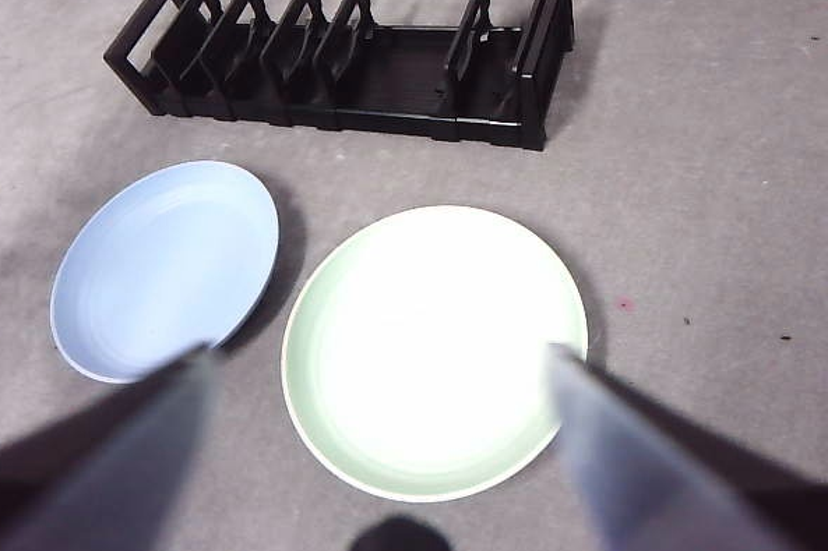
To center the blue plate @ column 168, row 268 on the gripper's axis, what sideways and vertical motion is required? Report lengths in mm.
left: 186 millimeters / down: 145 millimeters
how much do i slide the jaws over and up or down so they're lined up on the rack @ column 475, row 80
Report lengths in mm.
right: 72 millimeters / up: 2 millimeters
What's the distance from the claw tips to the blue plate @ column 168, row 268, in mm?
436 millimeters
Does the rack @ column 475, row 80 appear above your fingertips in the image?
yes
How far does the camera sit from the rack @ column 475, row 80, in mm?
535 millimeters
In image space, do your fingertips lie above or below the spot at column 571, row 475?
above
